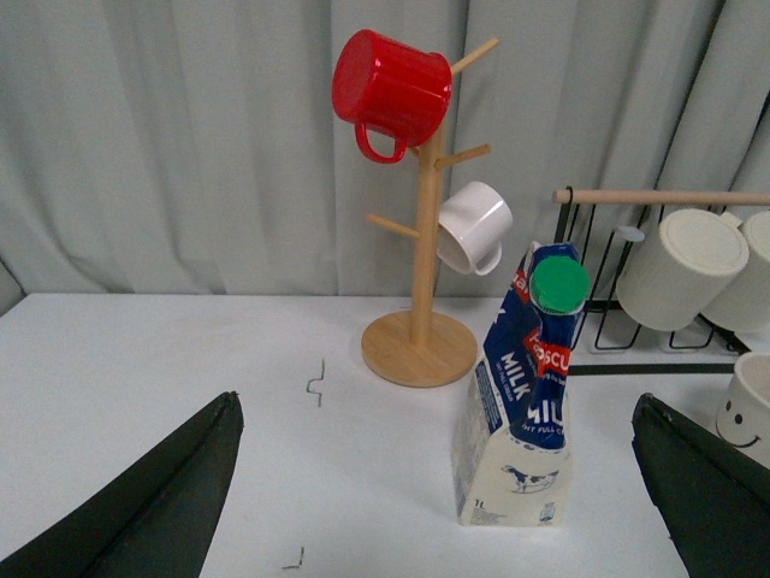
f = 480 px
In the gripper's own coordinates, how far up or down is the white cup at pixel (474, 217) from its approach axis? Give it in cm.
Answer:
The TCP, moving up or down in the gripper frame to center on the white cup at pixel (474, 217), needs to go 9.4 centimeters down.
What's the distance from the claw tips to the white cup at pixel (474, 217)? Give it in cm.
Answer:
I estimate 37.5 centimeters.
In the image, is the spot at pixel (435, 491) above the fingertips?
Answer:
No.
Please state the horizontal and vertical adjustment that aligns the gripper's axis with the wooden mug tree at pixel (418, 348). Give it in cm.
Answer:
It's 2.7 centimeters to the right and 23.6 centimeters down.
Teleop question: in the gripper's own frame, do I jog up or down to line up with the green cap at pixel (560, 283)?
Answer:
In the gripper frame, pointing straight at the green cap at pixel (560, 283) requires the gripper to move down.
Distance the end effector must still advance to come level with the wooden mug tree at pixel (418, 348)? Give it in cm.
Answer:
Close to 34.0 centimeters.
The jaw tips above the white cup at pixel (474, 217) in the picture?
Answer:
No.
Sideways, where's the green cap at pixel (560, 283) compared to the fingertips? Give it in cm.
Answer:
Around 8.5 centimeters to the right.
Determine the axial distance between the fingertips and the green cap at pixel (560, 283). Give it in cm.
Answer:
14.9 centimeters in the pointing direction.
